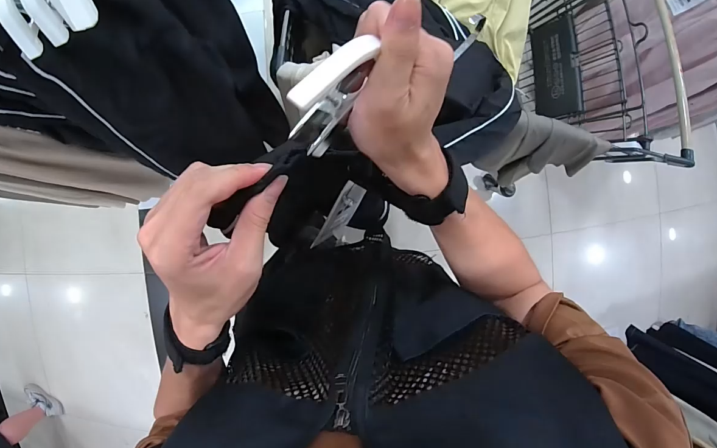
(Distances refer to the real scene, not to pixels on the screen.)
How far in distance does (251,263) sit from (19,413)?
2451 millimetres

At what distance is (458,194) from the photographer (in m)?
0.263

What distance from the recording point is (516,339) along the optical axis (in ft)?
0.821

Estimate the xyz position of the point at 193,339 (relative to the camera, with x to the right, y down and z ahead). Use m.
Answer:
(-0.117, 0.086, 0.245)

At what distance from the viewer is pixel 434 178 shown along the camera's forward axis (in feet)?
0.832

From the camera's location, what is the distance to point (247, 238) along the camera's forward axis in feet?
0.707

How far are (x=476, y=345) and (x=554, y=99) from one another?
0.768m

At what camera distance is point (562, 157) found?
0.654 metres

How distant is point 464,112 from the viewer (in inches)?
23.20

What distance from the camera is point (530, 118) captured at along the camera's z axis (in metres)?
0.598

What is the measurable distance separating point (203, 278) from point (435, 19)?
0.742m

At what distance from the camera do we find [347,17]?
665 millimetres

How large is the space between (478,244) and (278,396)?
197mm

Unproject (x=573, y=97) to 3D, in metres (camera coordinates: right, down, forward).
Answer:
(0.516, -0.284, 0.741)

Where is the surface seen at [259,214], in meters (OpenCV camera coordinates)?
(-0.059, -0.006, 0.218)

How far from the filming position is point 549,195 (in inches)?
58.90
